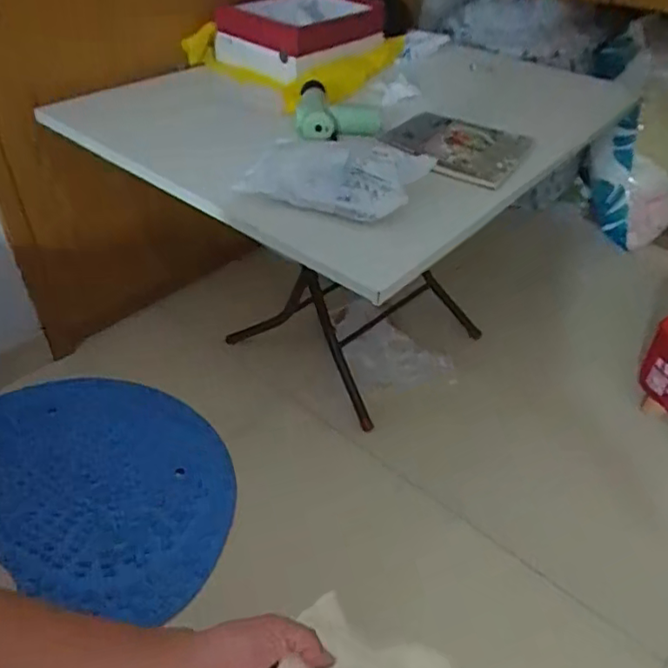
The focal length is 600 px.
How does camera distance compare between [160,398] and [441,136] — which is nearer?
[441,136]

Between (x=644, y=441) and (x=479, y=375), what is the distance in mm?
391

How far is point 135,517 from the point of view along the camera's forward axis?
3.475 feet

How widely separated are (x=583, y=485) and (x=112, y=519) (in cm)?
102.3

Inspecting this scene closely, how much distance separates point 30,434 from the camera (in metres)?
1.24

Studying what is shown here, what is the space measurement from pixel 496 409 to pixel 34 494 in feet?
3.48

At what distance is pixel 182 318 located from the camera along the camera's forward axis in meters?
1.45

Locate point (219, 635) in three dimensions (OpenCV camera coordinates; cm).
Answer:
(-8.2, 21.6, 42.6)

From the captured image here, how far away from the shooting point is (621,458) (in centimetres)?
134.2

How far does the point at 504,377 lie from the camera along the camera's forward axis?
151.8 cm

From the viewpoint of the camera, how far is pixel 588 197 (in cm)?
185.1

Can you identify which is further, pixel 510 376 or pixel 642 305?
pixel 642 305

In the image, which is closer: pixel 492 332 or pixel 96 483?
pixel 96 483

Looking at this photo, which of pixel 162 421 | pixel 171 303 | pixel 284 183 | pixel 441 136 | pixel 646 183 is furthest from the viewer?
pixel 646 183

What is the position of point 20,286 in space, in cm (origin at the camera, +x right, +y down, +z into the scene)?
(-60.2, -9.1, 114.2)

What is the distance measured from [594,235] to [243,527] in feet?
4.38

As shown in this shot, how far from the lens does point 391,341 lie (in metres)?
1.31

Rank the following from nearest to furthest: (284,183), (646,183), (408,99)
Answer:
(284,183) < (408,99) < (646,183)

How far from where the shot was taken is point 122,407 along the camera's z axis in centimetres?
126.5

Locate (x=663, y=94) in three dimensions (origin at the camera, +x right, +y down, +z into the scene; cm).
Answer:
(87.1, -63.4, 157.5)

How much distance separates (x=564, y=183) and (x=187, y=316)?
4.034 feet

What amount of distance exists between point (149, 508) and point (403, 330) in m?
0.67

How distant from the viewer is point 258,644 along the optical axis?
43.8 cm
